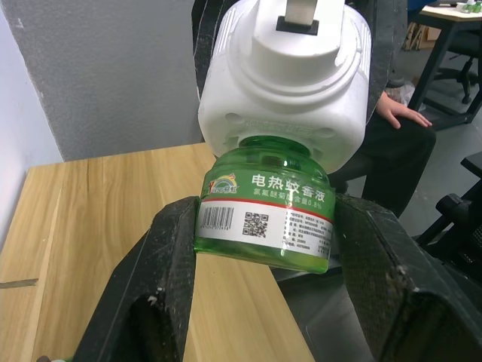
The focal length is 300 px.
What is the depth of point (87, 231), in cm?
36.8
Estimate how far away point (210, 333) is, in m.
0.28
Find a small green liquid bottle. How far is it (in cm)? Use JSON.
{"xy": [266, 207], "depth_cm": 8.1}
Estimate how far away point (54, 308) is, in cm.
29.2
